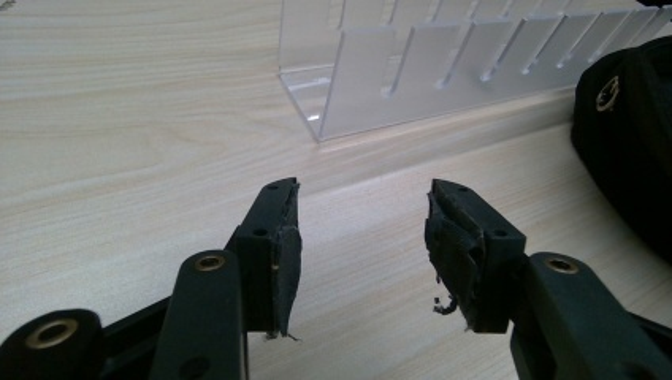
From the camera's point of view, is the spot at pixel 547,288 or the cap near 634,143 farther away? The cap near 634,143
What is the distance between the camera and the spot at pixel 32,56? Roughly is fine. ~20 cm
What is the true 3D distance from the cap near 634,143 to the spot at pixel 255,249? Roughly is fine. ~24 cm
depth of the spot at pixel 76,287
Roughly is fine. ~13 cm
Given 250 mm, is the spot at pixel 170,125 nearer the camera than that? Yes
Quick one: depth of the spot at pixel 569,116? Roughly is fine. ~27 cm
